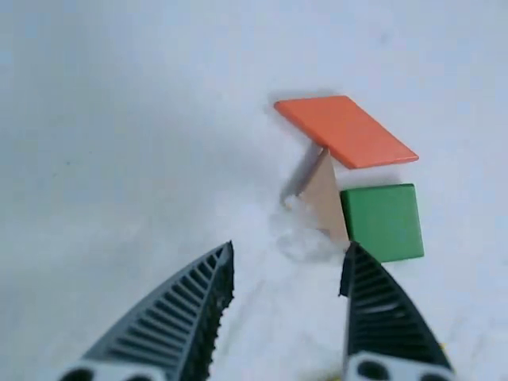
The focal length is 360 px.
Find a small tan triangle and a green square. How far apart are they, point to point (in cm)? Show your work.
Small tan triangle: at (318, 194), depth ≈ 17.7 cm
Green square: at (379, 213), depth ≈ 17.9 cm
Gap across the image ≈ 3.2 cm
Depth gap = 17.9 − 17.7 = 0.2 cm
Total distance = √(gap across the image² + depth gap²) = √(3.2² + 0.2²) = 3.2 cm
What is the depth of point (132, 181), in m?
0.162
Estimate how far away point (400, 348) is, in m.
0.086
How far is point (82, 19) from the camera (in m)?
0.166
